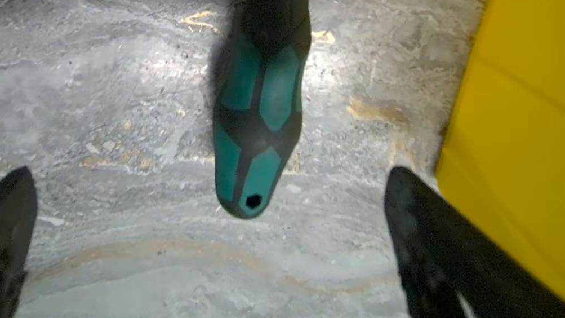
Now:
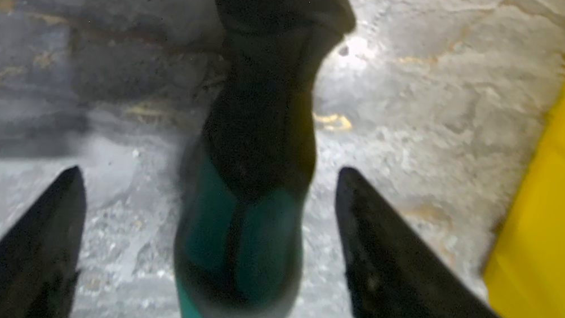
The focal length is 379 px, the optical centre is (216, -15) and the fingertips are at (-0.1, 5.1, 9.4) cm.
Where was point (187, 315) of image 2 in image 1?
[223, 150]
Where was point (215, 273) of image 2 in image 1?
[246, 110]
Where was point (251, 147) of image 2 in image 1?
[270, 19]
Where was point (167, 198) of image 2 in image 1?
[203, 93]
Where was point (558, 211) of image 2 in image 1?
[480, 103]
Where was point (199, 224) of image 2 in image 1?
[235, 82]
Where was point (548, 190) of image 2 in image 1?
[474, 91]
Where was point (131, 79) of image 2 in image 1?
out of view
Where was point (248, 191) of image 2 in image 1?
[269, 48]
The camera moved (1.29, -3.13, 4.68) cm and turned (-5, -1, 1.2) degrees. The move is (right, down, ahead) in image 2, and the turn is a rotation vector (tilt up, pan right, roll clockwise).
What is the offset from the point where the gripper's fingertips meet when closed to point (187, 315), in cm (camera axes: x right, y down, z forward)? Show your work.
Match in image 1: (223, 150)
Lens distortion: small
Corrected for the turn = (223, 150) rotated by (5, 1, -1.2) degrees = (232, 112)
Disparity in y = 112 - 315 = -203 px
Pixels from centre = 112 - (-15) = 127 px
Depth = (focal length · move down - pixels from centre · move ahead) / disparity = (379 · (-3.13) - 127 · 4.68) / (-203) = (-1186.27 - 594.36) / (-203) = -1780.63 / (-203) = 8.8 cm
Right of the camera ≈ -0.7 cm
Down from the camera ≈ 7.2 cm
From the fingertips = (right, down, depth) - fingertips = (-0.7, 7.2, 8.8) - (-0.1, 5.1, 9.4) = (-0.6, 2.1, -0.6) cm
Between the fingers? maybe
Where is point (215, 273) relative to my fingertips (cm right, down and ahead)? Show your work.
Match in image 1: (246, 110)
Lens distortion: small
Corrected for the turn = (246, 110) rotated by (5, 1, -1.2) degrees = (254, 74)
Disparity in y = 74 - 273 = -199 px
Pixels from centre = 74 - (-15) = 89 px
Depth = (focal length · move down - pixels from centre · move ahead) / disparity = (379 · (-3.13) - 89 · 4.68) / (-199) = (-1186.27 - 416.52) / (-199) = -1602.79 / (-199) = 8.1 cm
Right of the camera ≈ 0.0 cm
Down from the camera ≈ 5.8 cm
From the fingertips = (right, down, depth) - fingertips = (0.0, 5.8, 8.1) - (-0.1, 5.1, 9.4) = (0.1, 0.7, -1.3) cm
Between the fingers? yes
